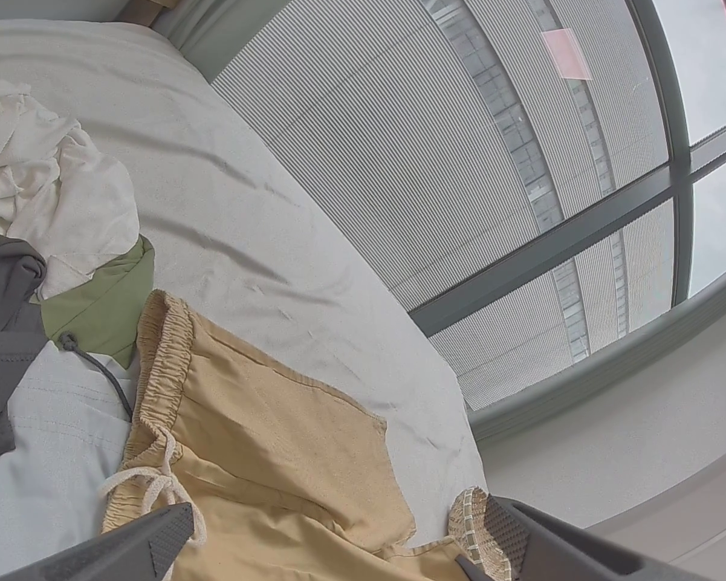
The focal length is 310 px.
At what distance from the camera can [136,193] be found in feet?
1.12

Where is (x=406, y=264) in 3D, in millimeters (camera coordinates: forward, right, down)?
(1453, 200, -121)

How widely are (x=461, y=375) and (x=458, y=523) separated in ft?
4.32

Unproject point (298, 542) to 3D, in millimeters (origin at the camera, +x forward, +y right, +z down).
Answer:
(248, -61, 252)

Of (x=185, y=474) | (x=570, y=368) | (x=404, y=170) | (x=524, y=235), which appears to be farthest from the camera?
(x=570, y=368)

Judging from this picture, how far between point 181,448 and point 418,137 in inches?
49.37

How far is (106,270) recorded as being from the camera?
0.23 metres

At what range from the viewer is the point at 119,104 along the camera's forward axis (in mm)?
398

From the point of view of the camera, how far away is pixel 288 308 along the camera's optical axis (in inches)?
20.55

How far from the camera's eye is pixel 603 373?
1646 millimetres

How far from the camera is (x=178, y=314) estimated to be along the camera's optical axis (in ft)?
0.83

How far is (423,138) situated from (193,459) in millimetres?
1263

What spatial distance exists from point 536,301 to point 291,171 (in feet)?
4.34

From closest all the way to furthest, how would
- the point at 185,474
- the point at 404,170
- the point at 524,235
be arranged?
the point at 185,474 → the point at 404,170 → the point at 524,235

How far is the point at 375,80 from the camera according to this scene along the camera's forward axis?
1045mm

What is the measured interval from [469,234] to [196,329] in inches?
52.46

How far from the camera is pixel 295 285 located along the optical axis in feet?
1.91

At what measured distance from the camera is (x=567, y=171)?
49.89 inches

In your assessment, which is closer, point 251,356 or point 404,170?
point 251,356

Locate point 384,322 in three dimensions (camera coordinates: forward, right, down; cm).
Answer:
(98.4, 6.7, 9.9)

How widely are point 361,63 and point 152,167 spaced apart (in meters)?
0.92

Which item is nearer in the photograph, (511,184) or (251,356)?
(251,356)

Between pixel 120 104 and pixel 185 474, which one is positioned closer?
pixel 185 474
